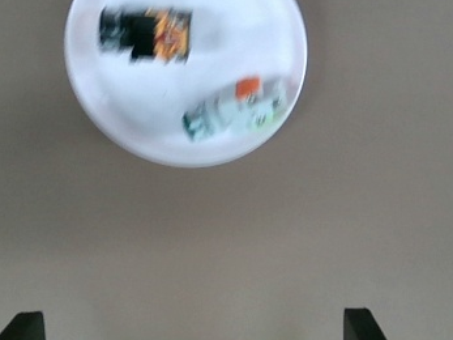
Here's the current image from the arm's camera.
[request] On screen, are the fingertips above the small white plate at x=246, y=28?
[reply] no
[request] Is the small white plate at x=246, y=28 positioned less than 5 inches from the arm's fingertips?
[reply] no
